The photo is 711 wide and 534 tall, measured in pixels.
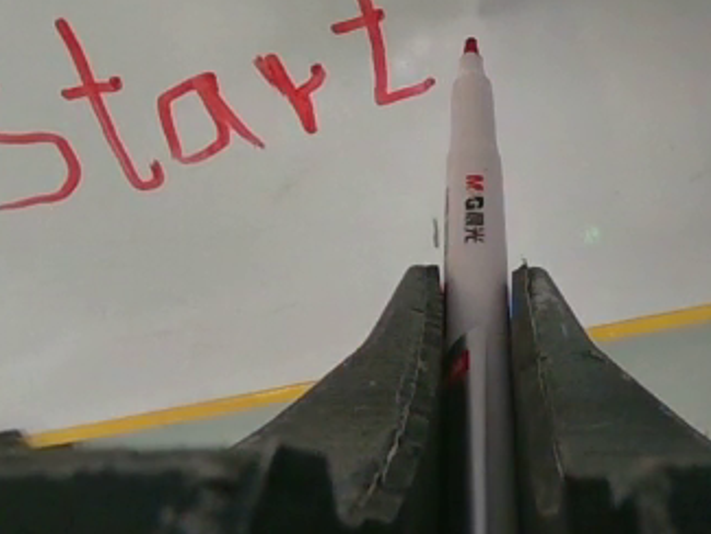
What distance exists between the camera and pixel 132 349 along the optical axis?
0.276 metres

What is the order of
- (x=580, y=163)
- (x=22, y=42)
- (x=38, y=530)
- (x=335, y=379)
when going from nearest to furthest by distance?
(x=38, y=530) → (x=335, y=379) → (x=22, y=42) → (x=580, y=163)

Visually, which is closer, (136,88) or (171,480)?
(171,480)

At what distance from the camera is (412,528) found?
77mm

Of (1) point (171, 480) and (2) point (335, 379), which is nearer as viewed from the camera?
(1) point (171, 480)

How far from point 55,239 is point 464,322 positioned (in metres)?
0.149

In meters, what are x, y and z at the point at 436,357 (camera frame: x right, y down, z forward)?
(0.010, 0.010, 0.110)

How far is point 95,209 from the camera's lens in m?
0.238

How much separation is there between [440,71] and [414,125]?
0.017 m

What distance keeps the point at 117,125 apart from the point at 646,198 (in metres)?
0.130

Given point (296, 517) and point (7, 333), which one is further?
point (7, 333)

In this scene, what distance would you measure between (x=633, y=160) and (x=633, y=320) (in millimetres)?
62

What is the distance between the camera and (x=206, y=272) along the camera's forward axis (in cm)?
25.4

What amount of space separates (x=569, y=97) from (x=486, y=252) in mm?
88

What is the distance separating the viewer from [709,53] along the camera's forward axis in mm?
203

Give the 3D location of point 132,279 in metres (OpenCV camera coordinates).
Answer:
(-0.057, 0.002, 0.255)

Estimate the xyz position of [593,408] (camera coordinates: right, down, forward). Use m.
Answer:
(0.023, 0.013, 0.088)

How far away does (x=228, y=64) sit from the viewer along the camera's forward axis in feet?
0.679

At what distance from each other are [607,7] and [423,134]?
0.171 ft

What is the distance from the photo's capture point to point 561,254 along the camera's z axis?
0.250m

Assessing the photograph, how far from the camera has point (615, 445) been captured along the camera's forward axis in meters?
0.079

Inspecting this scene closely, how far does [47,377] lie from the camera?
0.933ft

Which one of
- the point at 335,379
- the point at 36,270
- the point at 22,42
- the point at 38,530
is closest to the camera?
the point at 38,530
